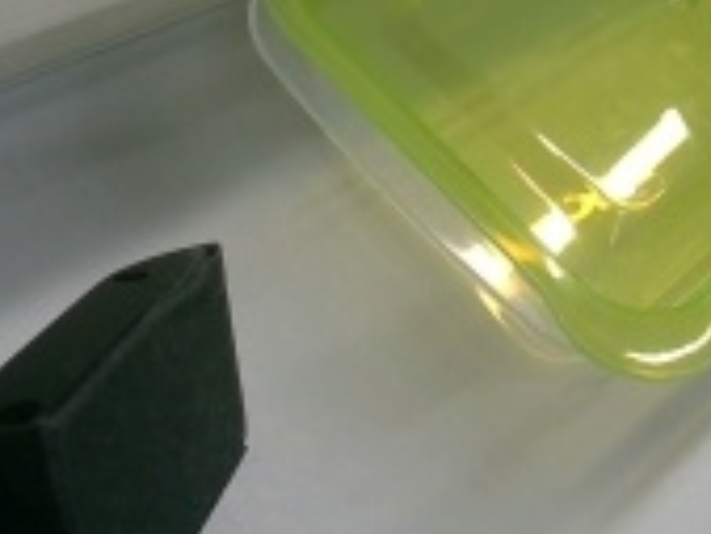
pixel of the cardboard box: Not in view
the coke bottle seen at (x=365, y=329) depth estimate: No coke bottle in view
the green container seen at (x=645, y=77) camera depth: 9.2 inches
